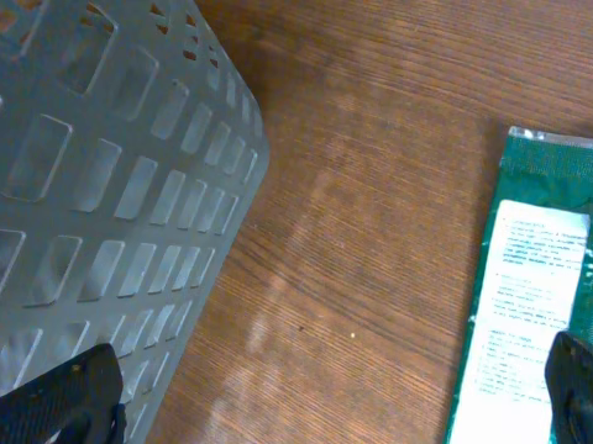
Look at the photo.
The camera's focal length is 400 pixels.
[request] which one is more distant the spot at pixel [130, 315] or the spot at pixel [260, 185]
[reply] the spot at pixel [260, 185]
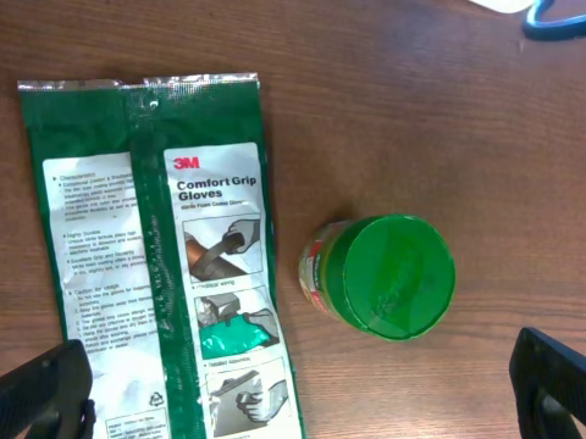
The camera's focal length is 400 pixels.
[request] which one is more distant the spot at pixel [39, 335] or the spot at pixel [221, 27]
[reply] the spot at pixel [221, 27]
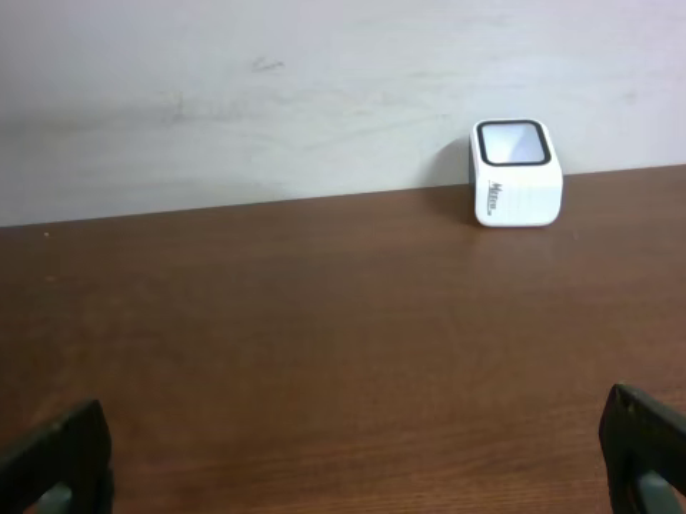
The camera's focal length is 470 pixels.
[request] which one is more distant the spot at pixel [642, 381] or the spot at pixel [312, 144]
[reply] the spot at pixel [312, 144]
